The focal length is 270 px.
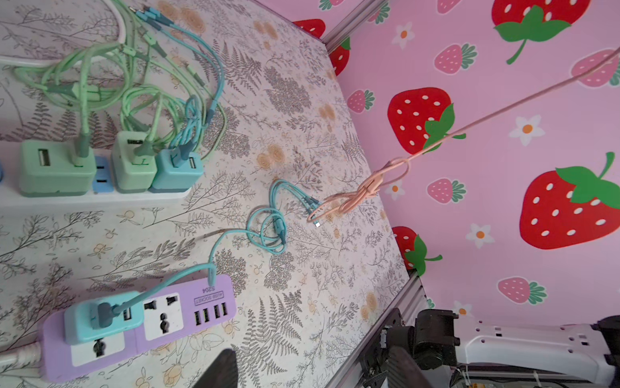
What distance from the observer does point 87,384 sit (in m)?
0.22

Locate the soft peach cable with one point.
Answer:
(522, 102)

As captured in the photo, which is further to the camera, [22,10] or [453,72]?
[453,72]

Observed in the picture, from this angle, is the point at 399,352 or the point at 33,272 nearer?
the point at 399,352

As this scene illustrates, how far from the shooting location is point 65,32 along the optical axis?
11.86 inches

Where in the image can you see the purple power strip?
(175, 322)

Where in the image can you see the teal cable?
(270, 228)

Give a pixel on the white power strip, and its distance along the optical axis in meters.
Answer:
(63, 200), 0.228 meters

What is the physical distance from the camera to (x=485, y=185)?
2.171 ft

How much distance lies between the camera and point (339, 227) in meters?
0.56

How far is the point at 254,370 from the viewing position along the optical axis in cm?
8.2

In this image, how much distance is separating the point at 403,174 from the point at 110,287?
2.306 feet

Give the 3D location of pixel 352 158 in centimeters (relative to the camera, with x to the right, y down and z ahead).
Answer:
(11.1, -8.4, 69.6)

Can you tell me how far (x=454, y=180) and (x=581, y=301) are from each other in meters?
0.36

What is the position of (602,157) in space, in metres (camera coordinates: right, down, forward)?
(0.594, -0.069, 0.529)

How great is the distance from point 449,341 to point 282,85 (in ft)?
1.80

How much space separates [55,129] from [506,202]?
0.82 meters

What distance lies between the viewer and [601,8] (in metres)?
0.52

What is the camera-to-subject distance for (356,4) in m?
0.76

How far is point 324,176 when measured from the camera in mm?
572

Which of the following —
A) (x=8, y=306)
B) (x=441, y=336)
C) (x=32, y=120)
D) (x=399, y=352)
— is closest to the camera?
(x=399, y=352)
